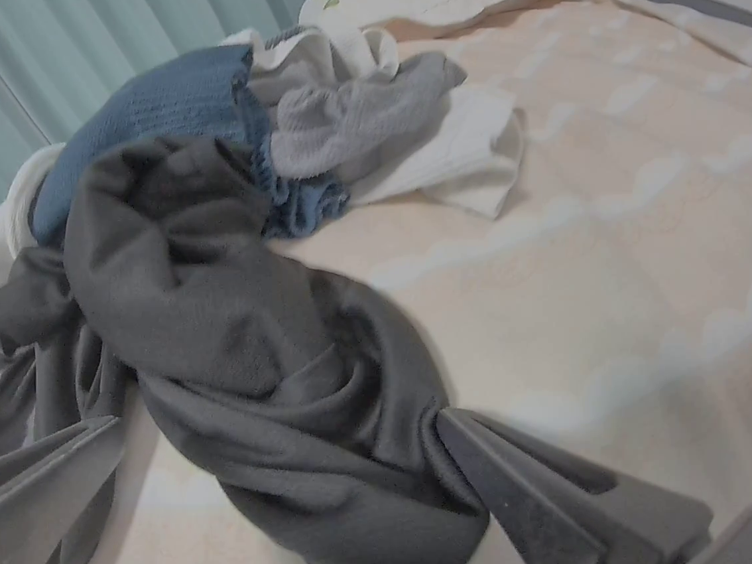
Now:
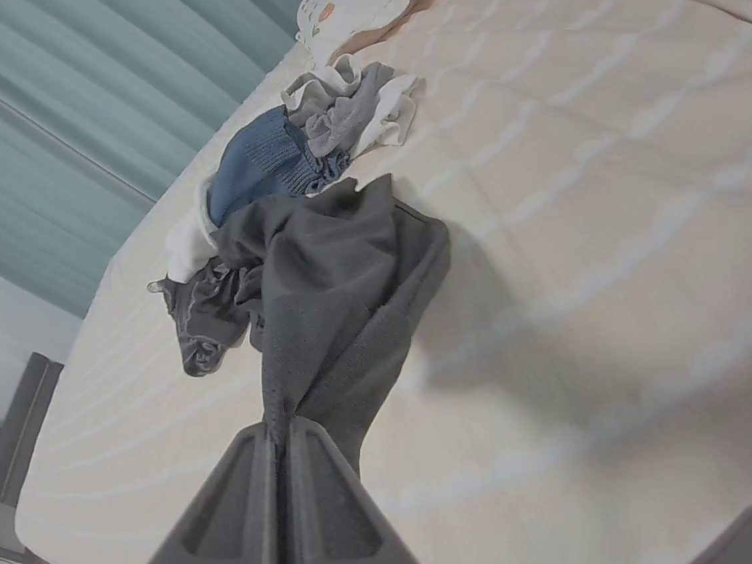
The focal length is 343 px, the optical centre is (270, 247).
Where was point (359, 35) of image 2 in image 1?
[399, 23]
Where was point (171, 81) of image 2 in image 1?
[132, 36]
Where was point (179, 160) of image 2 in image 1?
hidden
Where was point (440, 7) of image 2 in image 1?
[529, 31]
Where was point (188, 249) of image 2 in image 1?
out of view
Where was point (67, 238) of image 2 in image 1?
out of view
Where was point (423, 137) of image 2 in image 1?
[555, 221]
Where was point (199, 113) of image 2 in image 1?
hidden
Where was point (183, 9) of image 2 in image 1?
out of view
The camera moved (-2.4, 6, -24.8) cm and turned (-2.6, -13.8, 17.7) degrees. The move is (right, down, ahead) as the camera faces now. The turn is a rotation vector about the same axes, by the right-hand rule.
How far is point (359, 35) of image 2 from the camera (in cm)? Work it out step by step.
In image 1: (399, 23)
Lens distortion: too large to triangulate
Estimated depth ≈ 53.8 cm
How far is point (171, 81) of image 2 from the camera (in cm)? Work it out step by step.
In image 1: (132, 36)
Lens distortion: too large to triangulate
Estimated depth ≈ 153.6 cm
